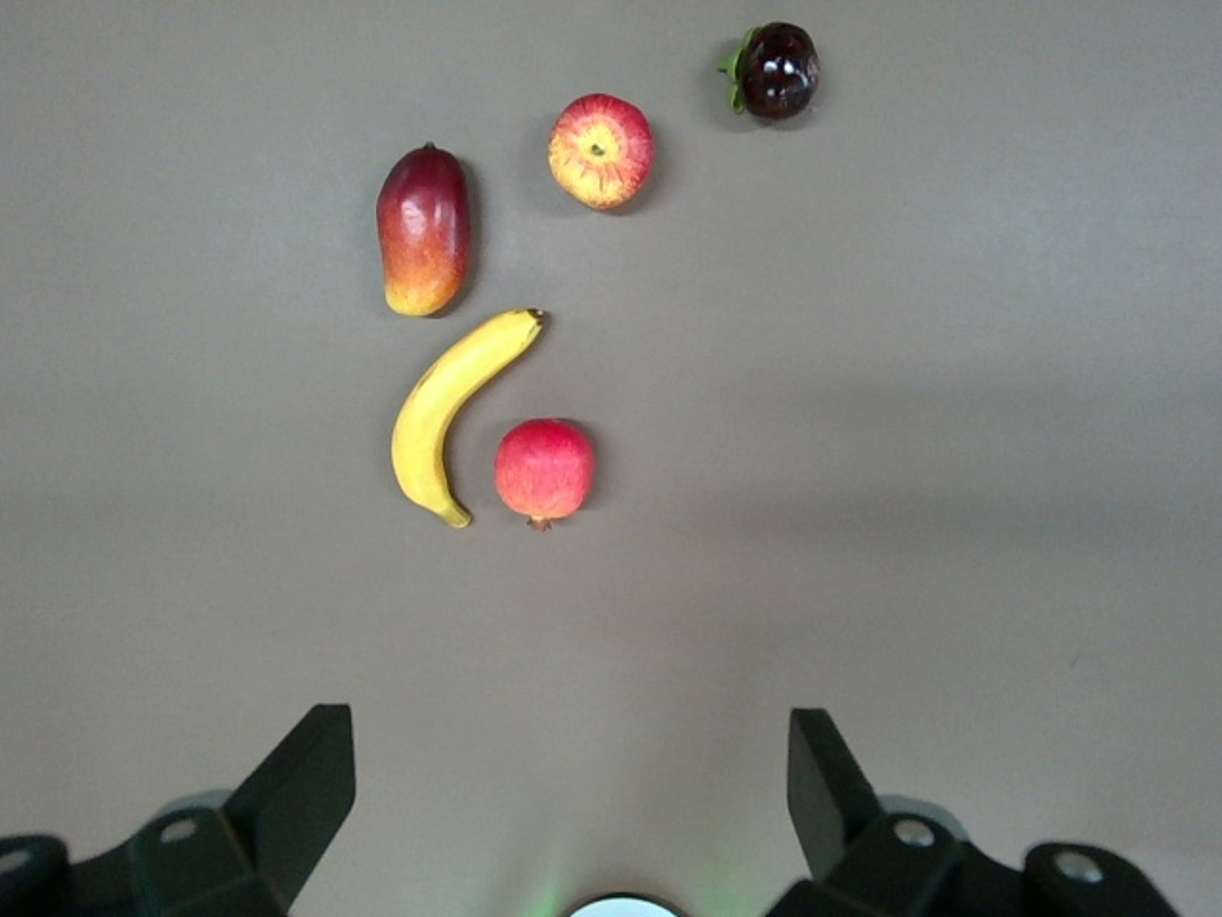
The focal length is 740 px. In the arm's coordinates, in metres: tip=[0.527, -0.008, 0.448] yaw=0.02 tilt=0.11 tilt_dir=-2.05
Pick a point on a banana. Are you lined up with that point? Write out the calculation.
Banana: pixel (428, 407)
Spot straight below the gripper: (633, 441)
Offset right in the picture ≈ -0.157 m
Offset up in the picture ≈ 0.034 m
Picture right, in the arm's axes = (cos(yaw), sin(yaw)) = (cos(0.02), sin(0.02)) = (1.000, 0.020)
Picture up, in the arm's axes = (-sin(yaw), cos(yaw)) = (-0.020, 1.000)
Move = offset right · picture right + offset up · picture up = -0.157 · (1.000, 0.020) + 0.034 · (-0.020, 1.000) = (-0.158, 0.031) m
Target = tip + move = (0.527, -0.008) + (-0.158, 0.031) = (0.369, 0.023) m
Length of the move = √((-0.158)² + 0.031²) = 0.161 m
Lined up (within 0.02 m)? 0.161 ≥ 0.02, so no
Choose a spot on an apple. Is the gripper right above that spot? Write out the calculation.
Apple: pixel (600, 153)
Spot straight below the gripper: (633, 441)
Offset right in the picture ≈ -0.018 m
Offset up in the picture ≈ 0.209 m
Picture right, in the arm's axes = (cos(yaw), sin(yaw)) = (cos(0.02), sin(0.02)) = (1.000, 0.020)
Picture up, in the arm's axes = (-sin(yaw), cos(yaw)) = (-0.020, 1.000)
Move = offset right · picture right + offset up · picture up = -0.018 · (1.000, 0.020) + 0.209 · (-0.020, 1.000) = (-0.022, 0.209) m
Target = tip + move = (0.527, -0.008) + (-0.022, 0.209) = (0.505, 0.201) m
Length of the move = √((-0.022)² + 0.209²) = 0.210 m
Lined up (within 0.02 m)? 0.210 ≥ 0.02, so no
